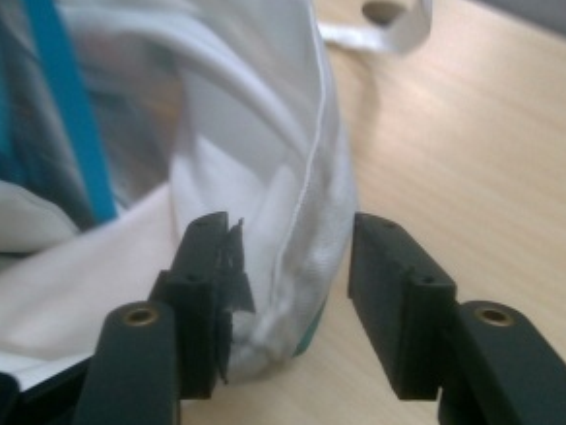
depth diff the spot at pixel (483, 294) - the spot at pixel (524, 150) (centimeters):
-7.8
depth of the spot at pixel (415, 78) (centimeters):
35.7
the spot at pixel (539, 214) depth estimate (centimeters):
29.3
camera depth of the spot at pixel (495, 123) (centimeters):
34.0
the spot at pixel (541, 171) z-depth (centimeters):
31.7
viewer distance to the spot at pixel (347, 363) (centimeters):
21.3
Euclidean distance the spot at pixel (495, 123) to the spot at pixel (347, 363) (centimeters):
23.4
